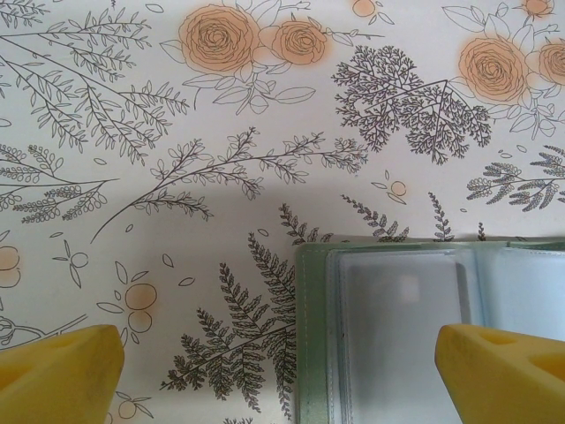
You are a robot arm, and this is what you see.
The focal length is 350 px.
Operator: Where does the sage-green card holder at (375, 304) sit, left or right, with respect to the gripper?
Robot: right
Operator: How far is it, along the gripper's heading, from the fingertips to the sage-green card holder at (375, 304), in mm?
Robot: 41
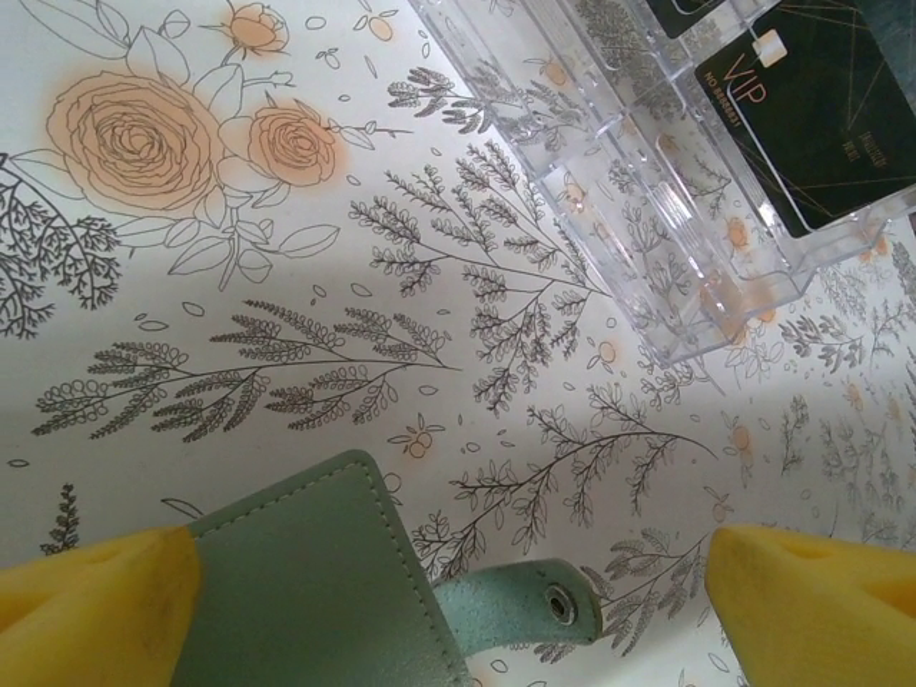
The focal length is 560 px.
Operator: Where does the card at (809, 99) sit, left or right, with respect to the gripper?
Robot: right
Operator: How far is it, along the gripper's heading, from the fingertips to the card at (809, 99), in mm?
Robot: 165
